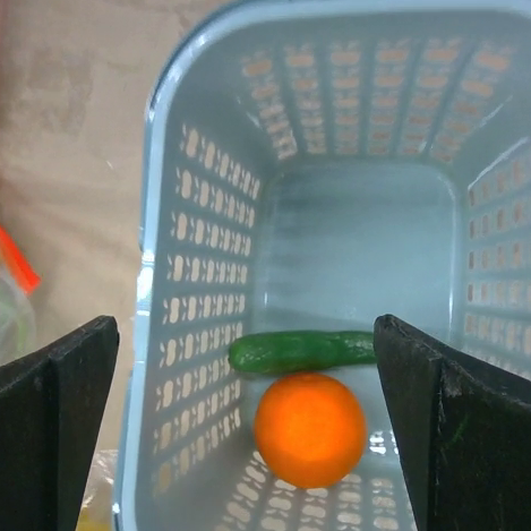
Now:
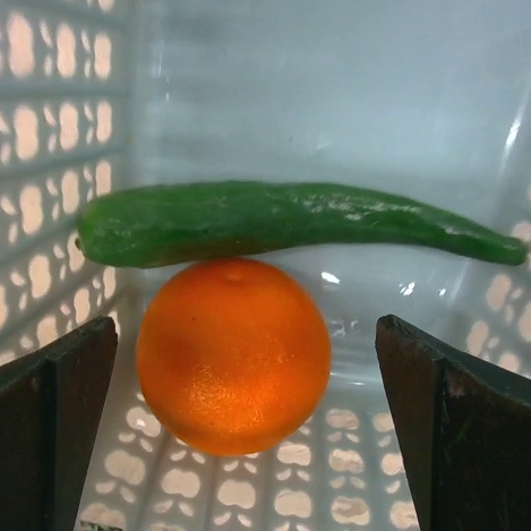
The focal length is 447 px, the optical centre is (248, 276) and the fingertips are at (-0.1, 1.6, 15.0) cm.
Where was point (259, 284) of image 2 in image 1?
[321, 380]
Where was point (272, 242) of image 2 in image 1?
[327, 362]
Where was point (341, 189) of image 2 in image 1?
[363, 333]
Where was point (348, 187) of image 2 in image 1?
[366, 332]
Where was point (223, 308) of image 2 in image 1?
[302, 392]
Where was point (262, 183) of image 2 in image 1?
[321, 331]
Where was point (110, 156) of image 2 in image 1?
[243, 320]
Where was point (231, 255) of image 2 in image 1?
[305, 369]
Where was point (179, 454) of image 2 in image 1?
[275, 502]
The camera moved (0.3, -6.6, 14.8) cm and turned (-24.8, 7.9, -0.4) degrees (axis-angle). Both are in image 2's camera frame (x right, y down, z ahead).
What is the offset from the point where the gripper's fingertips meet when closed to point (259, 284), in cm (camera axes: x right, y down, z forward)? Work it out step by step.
In image 1: (321, 380)
Lens distortion: small
Without the rotation = (321, 380) rotated by (24.8, -7.9, 0.4) degrees = (258, 183)
Parallax in y = 183 - 284 = -101 px
Pixels from centre = 183 - 276 = -93 px
Depth = (focal length * move down - pixels from centre * move ahead) / parallax = (447 * (-6.6) - (-93) * 14.8) / (-101) = (-2950.2 - (-1376.4)) / (-101) = -1573.8 / (-101) = 15.6 cm
Right of the camera = (x - centre x) * depth / focal length = (259 - 248) * 15.6 / 447 = 0.4 cm
Down from the camera = (y - centre y) * depth / focal length = (284 - 276) * 15.6 / 447 = 0.3 cm
Offset = (right, down, depth) - fingertips = (0.4, 0.3, 15.6) - (-0.1, 1.6, 15.0) = (0.5, -1.3, 0.6) cm
Would the fingertips close on that exact spot? maybe
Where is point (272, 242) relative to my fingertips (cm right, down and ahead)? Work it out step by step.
In image 1: (327, 362)
Lens distortion: small
Without the rotation = (327, 362) rotated by (24.8, -7.9, 0.4) degrees = (264, 165)
Parallax in y = 165 - 242 = -77 px
Pixels from centre = 165 - 276 = -111 px
Depth = (focal length * move down - pixels from centre * move ahead) / parallax = (447 * (-6.6) - (-111) * 14.8) / (-77) = (-2950.2 - (-1642.8)) / (-77) = -1307.4 / (-77) = 17.0 cm
Right of the camera = (x - centre x) * depth / focal length = (272 - 248) * 17.0 / 447 = 0.9 cm
Down from the camera = (y - centre y) * depth / focal length = (242 - 276) * 17.0 / 447 = -1.3 cm
Offset = (right, down, depth) - fingertips = (0.9, -1.3, 17.0) - (-0.1, 1.6, 15.0) = (1.0, -2.9, 2.0) cm
Would the fingertips close on that exact spot? no
